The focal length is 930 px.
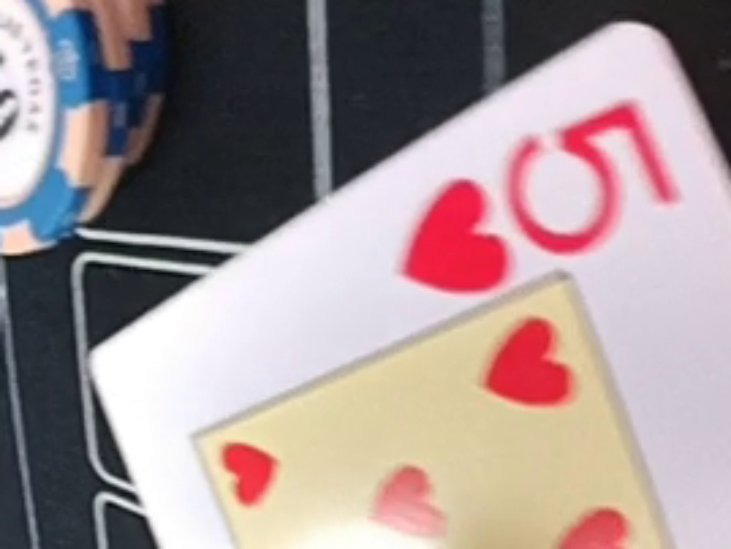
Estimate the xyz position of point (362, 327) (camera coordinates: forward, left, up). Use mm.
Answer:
(94, 0, -5)

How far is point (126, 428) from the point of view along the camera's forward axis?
0.123 m

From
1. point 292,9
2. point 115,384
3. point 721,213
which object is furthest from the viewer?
point 115,384

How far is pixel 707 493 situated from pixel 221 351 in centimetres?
5.8

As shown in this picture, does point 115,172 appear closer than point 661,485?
No

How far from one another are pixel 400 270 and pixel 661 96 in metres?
0.031

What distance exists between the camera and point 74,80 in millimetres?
97

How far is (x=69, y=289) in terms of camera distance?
0.414ft

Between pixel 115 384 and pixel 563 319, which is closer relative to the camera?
pixel 563 319

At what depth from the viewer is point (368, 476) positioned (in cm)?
9.7

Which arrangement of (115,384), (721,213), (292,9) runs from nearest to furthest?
(721,213) < (292,9) < (115,384)

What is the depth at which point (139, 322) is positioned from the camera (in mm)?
117

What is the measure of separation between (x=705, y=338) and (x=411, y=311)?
29 mm

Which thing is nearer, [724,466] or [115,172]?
[724,466]

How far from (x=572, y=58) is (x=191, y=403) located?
64mm

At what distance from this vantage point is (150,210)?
0.368ft

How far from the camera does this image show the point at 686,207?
72 mm

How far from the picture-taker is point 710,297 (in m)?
0.072

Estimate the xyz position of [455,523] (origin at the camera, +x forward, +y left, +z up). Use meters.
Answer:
(0.091, -0.009, -0.025)

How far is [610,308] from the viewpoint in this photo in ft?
0.253

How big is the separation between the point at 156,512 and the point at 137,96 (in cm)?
5.6

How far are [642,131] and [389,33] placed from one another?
2.7 centimetres

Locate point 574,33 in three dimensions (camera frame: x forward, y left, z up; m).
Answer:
(0.075, -0.018, 0.020)
